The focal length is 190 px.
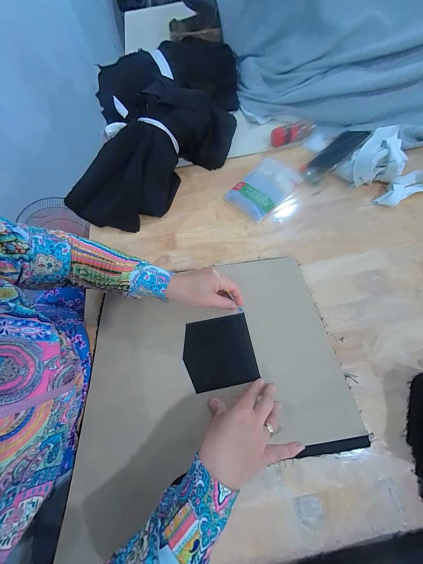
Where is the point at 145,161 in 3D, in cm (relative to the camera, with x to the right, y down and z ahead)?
(-14.7, -27.0, 42.7)

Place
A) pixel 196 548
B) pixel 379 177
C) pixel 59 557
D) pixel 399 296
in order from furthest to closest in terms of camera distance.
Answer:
pixel 379 177 → pixel 399 296 → pixel 59 557 → pixel 196 548

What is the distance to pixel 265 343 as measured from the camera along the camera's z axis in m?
0.341

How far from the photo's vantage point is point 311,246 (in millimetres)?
411

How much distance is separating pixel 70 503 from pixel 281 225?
1.927ft

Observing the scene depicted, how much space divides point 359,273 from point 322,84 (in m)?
0.509

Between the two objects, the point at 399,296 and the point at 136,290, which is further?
the point at 399,296

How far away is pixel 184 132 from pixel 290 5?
41.9 centimetres

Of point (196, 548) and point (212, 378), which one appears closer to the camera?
point (196, 548)

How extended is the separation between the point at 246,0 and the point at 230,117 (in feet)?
1.399

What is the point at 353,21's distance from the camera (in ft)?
1.447

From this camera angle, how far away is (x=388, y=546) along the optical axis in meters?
0.249

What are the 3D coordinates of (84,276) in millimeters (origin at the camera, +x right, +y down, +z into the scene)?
(-203, -9, 306)

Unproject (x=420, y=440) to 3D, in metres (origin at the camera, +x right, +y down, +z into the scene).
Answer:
(0.298, 0.226, 0.273)

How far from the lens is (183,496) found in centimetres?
19.5

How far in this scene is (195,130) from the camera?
0.453 m

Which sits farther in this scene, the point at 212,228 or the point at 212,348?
the point at 212,228

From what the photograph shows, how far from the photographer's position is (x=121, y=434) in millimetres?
297

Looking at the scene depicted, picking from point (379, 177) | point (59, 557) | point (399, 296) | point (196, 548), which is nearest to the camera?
point (196, 548)

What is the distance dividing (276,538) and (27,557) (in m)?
1.172

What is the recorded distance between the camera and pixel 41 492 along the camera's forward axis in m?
0.199

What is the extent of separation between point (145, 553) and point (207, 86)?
32.48 inches

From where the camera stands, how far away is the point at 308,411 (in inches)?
11.72
